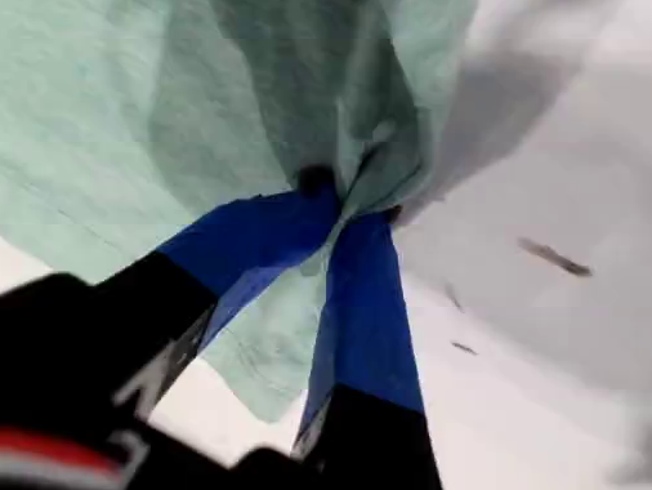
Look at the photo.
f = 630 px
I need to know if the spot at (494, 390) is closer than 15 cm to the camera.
nope
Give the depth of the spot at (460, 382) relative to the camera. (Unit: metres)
0.215 m
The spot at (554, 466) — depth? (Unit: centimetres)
22.1 cm
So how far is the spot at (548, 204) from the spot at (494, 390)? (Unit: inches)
3.0 in
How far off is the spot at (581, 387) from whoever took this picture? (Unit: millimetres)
197 mm
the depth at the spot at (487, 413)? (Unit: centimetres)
21.9 cm
